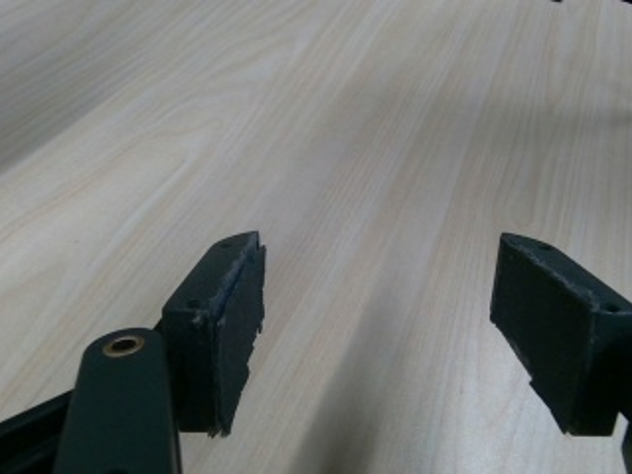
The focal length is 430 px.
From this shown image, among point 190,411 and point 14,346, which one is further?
point 14,346

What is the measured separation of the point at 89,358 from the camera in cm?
6.5

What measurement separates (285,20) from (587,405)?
29.4cm

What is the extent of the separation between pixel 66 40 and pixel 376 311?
0.249 meters

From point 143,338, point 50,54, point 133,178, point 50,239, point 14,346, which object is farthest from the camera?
point 50,54

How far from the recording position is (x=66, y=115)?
0.226 meters

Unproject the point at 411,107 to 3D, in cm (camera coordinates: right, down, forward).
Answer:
(5.6, -7.5, 24.6)

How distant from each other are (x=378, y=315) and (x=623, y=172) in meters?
0.167

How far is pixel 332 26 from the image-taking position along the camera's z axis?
0.295 meters

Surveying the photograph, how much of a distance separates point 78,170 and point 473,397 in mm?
195

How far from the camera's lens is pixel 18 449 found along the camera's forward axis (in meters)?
0.061

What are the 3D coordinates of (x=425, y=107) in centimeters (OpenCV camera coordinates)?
(6.4, -7.5, 24.7)

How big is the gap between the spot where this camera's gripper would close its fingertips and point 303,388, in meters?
0.061

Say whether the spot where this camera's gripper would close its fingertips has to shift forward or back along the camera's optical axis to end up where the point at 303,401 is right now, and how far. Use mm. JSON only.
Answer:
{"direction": "forward", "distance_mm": 33}

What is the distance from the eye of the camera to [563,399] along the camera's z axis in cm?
7.6

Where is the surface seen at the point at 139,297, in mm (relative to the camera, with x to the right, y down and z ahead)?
(-67, 23, 167)

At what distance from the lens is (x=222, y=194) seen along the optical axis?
0.199m

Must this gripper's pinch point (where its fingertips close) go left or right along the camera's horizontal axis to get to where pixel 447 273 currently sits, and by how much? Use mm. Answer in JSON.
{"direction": "right", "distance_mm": 39}

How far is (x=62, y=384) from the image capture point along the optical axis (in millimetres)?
146

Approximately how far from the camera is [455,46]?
29.0cm

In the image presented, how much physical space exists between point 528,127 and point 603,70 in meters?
0.102

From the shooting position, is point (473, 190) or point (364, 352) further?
point (473, 190)

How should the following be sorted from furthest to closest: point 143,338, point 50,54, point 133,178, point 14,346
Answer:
1. point 50,54
2. point 133,178
3. point 14,346
4. point 143,338

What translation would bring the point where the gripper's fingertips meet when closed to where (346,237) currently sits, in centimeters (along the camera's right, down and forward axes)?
(-0.3, -0.7, 7.5)

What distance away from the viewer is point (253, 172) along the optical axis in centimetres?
20.8

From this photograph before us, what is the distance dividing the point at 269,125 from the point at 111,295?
0.379ft

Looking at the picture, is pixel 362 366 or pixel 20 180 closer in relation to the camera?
pixel 362 366
